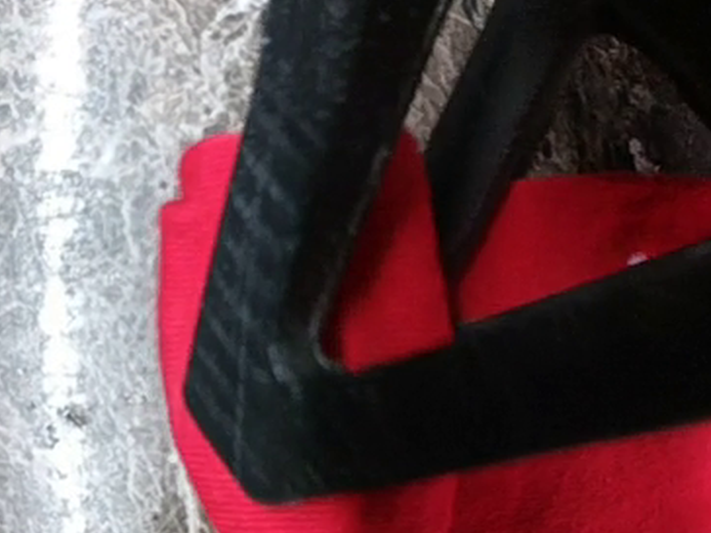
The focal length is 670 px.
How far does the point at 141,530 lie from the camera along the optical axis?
0.302 feet

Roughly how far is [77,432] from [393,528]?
0.172 ft

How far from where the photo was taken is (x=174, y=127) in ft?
0.318

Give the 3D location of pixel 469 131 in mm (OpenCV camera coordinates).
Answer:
(14, -17, 83)

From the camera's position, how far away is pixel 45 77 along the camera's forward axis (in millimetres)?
95

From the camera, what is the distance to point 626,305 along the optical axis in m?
0.040

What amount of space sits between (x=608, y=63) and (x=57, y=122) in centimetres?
9.0

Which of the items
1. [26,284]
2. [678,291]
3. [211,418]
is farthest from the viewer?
[26,284]

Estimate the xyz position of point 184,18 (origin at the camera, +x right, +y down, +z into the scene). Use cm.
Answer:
(-2.6, -3.9, 9.8)

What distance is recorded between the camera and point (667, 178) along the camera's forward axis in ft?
0.346

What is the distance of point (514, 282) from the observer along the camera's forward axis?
94 mm

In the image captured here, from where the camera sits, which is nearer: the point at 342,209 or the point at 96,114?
the point at 342,209

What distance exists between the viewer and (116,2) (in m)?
0.097

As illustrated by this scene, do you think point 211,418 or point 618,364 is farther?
point 211,418

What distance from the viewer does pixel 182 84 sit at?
97 millimetres

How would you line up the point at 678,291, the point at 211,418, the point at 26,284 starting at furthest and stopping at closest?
the point at 26,284, the point at 211,418, the point at 678,291

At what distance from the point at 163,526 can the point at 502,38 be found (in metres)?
0.084

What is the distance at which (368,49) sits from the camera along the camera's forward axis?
0.149 ft

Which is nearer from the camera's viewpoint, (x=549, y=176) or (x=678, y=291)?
(x=678, y=291)

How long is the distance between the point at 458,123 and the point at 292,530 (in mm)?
53

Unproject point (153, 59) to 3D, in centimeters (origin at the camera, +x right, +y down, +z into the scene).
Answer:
(-3.1, -3.2, 9.7)

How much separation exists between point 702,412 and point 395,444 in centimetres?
2.5

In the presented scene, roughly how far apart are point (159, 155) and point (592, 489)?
0.273 ft
